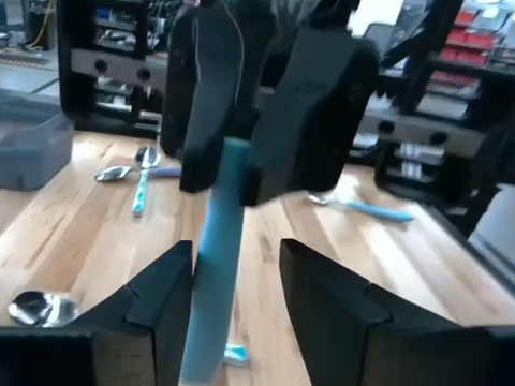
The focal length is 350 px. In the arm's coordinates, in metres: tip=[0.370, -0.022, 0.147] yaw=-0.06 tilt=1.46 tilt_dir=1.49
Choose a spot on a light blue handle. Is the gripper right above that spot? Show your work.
Light blue handle: at (398, 216)
Spot straight below the gripper: (241, 256)
Error right in the image ≈ 0.271 m
Error up in the image ≈ 0.327 m
Image right, in the arm's axes = (cos(yaw), sin(yaw)) = (cos(-0.06), sin(-0.06)) = (0.998, -0.060)
Image up, in the arm's axes = (-sin(yaw), cos(yaw)) = (0.060, 0.998)
Move = error right × image right + error up × image up = 0.271 × (0.998, -0.060) + 0.327 × (0.060, 0.998) = (0.290, 0.310) m
Goal = tip + move = (0.370, -0.022) + (0.290, 0.310) = (0.660, 0.288) m
Distance to move = √(0.290² + 0.310²) = 0.424 m
Lined up (within 0.02 m)? 0.424 ≥ 0.02, so no
